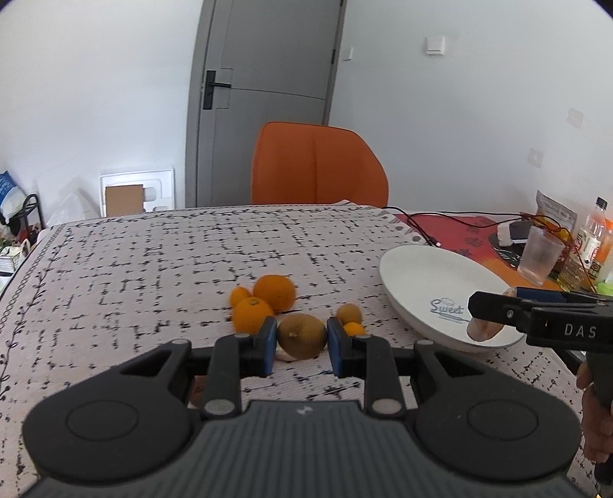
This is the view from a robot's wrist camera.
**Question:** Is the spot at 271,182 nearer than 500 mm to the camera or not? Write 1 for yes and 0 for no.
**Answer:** 0

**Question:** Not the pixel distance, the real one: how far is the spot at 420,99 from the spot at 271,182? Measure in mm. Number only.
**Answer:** 815

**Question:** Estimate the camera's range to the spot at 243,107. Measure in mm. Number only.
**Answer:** 1470

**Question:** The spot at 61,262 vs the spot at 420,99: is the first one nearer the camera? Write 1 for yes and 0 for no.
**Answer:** 1

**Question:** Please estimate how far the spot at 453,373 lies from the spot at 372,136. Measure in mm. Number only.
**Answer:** 1466

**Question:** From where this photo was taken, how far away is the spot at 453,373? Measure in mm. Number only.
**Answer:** 77

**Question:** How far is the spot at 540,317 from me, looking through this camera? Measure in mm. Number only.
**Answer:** 112

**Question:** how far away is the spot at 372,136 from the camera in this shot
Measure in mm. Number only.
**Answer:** 1354

